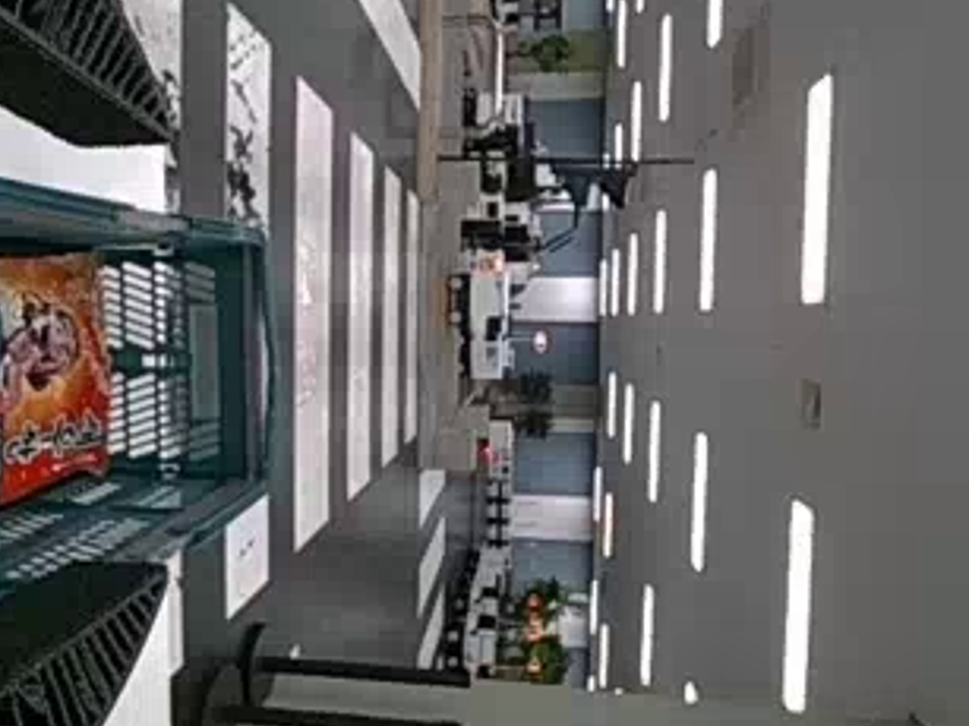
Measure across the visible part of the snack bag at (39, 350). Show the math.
Real size ≈ 15.3 cm
Endpoints: (39, 257), (39, 487)
Size in the image = 487 - 257 = 230 px
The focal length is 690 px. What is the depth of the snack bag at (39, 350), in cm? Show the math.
Distance = focal length × real size / size in the image = 690 × 15.3 / 230 = 45.9 cm
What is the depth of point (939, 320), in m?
2.72
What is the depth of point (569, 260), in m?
14.37
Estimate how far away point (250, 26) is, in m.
2.61
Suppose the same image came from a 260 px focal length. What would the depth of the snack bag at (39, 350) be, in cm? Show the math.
Distance = focal length × real size / size in the image = 260 × 15.3 / 230 = 17.3 cm
